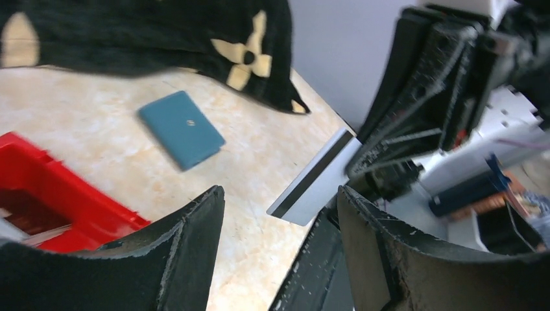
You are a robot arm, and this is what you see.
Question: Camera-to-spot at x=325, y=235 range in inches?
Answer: 19.0

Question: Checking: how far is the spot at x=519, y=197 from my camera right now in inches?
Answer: 28.8

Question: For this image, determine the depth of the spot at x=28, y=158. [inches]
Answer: 8.7

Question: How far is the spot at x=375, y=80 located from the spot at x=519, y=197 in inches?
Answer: 19.2

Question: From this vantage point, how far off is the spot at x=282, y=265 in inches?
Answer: 15.8

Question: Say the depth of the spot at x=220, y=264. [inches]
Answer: 13.7

